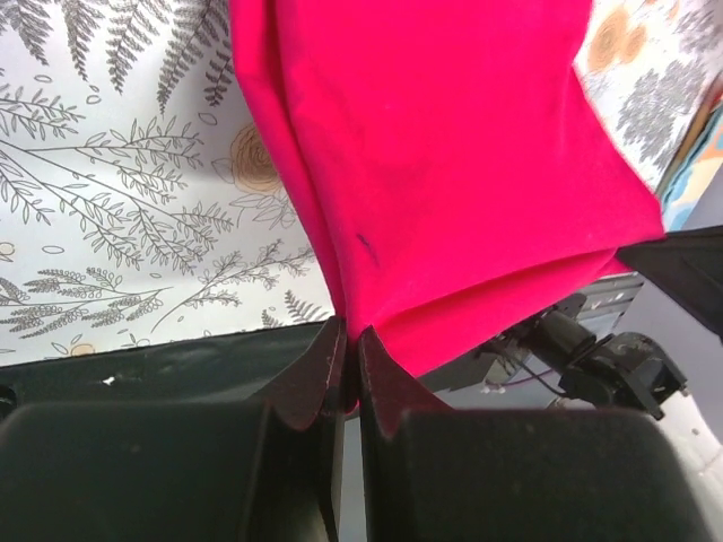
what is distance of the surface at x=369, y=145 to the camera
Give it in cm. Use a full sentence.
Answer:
The depth of the surface at x=369, y=145 is 19.5 cm.
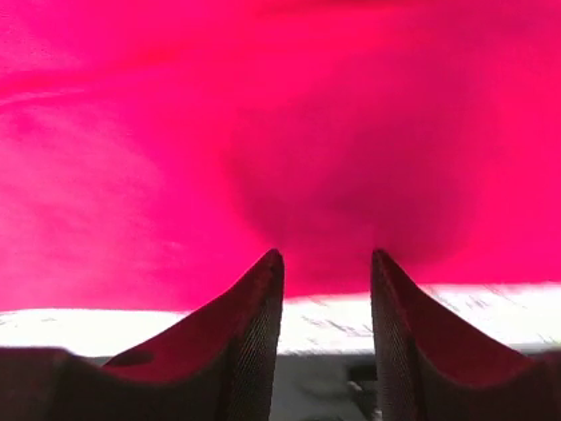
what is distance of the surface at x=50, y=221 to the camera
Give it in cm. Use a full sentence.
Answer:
The depth of the surface at x=50, y=221 is 16.9 cm.
